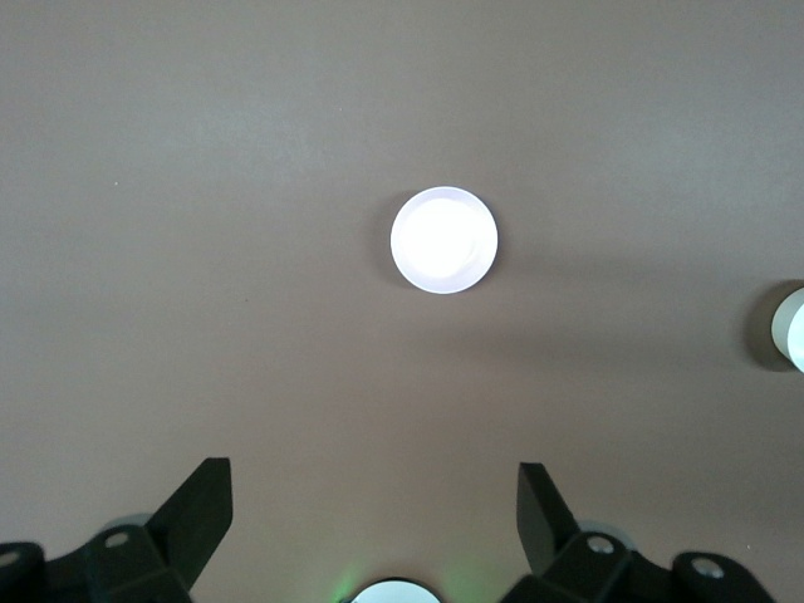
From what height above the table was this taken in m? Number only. 0.592
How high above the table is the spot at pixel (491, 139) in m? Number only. 0.000
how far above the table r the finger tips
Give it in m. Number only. 0.445
